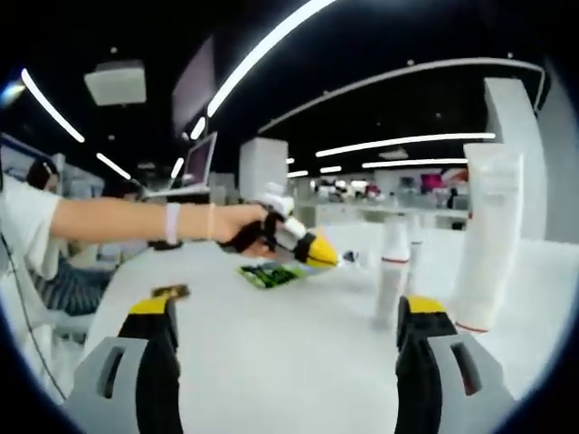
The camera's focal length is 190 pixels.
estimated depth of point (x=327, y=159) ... 5.52 m
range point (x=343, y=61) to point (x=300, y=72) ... 0.70 m
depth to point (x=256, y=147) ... 4.47 m
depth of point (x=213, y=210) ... 0.29 m
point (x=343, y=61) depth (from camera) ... 1.98 m
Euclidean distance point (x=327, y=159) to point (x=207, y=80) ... 5.30 m
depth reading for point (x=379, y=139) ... 4.19 m
